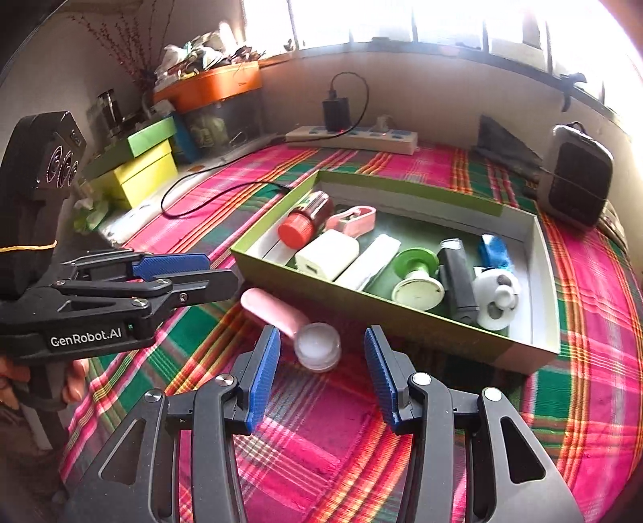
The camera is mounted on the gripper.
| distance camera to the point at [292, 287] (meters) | 0.171 |
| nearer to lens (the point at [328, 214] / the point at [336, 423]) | point at [336, 423] |
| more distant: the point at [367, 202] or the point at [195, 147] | point at [195, 147] |
